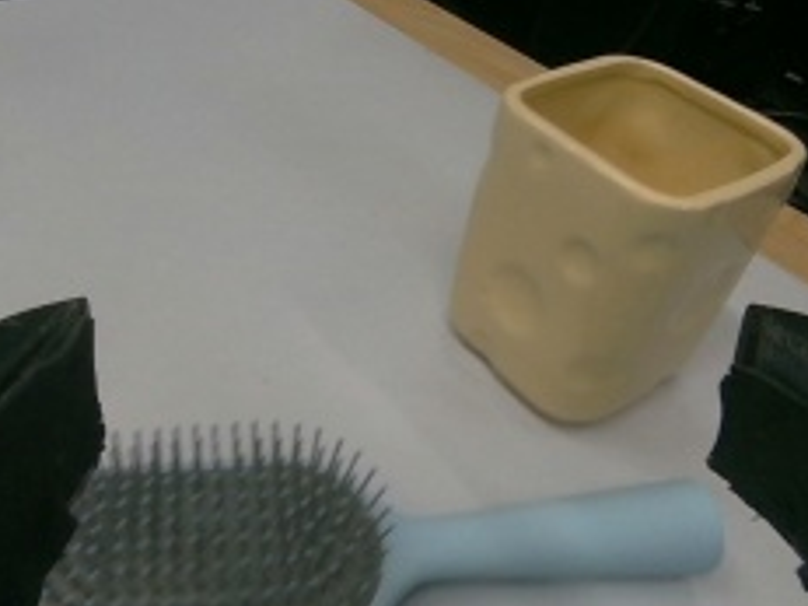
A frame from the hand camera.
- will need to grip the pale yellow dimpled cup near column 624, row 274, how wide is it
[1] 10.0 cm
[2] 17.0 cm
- 1
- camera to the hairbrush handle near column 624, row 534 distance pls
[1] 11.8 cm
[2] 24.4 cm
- 2
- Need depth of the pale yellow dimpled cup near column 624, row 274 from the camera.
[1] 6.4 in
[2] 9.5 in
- 2
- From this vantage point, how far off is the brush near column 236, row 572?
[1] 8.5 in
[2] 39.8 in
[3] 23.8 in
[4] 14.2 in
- 1
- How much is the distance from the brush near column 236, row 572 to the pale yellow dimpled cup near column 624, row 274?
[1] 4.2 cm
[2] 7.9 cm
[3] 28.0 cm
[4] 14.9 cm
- 4
